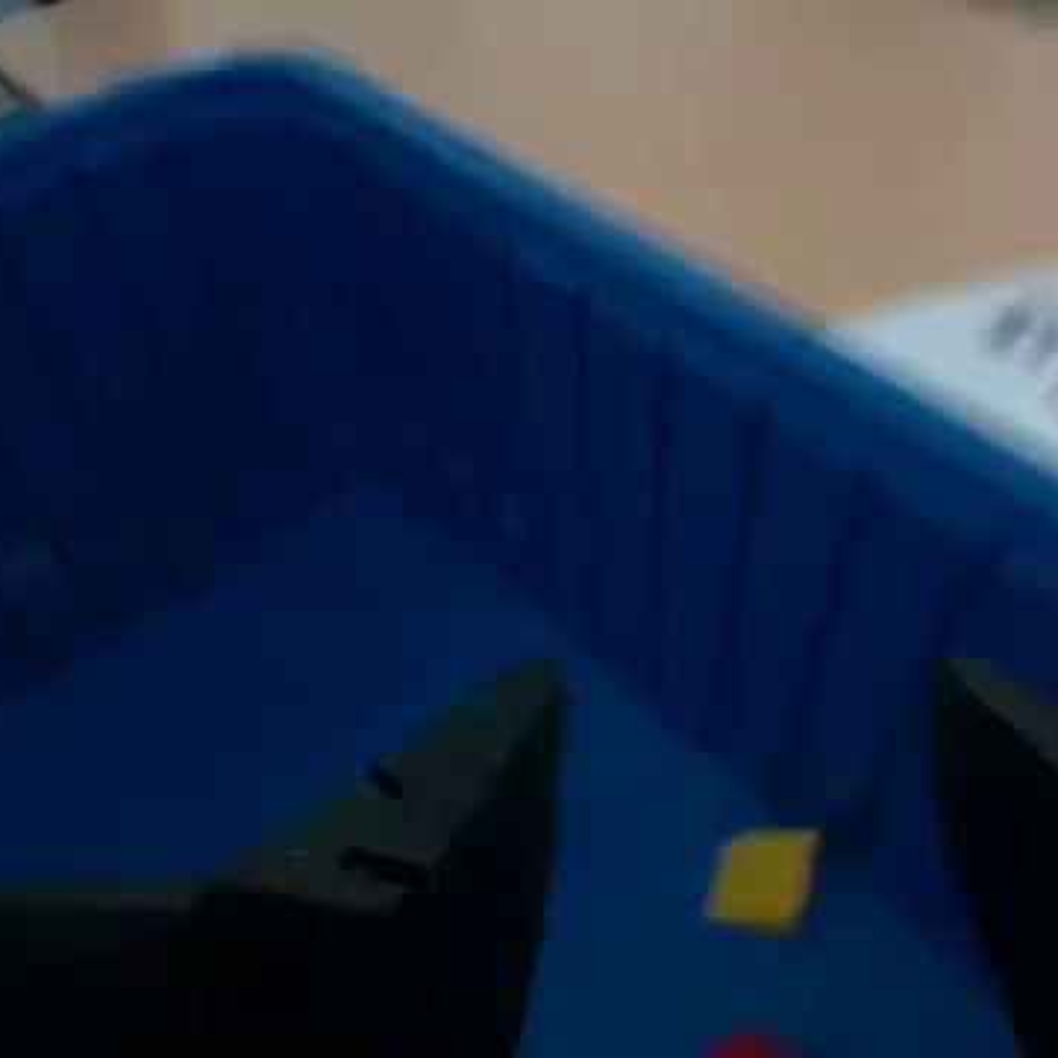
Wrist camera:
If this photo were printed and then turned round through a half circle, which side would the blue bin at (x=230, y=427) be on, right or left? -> right
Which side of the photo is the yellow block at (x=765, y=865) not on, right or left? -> left
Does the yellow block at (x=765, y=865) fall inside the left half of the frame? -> no
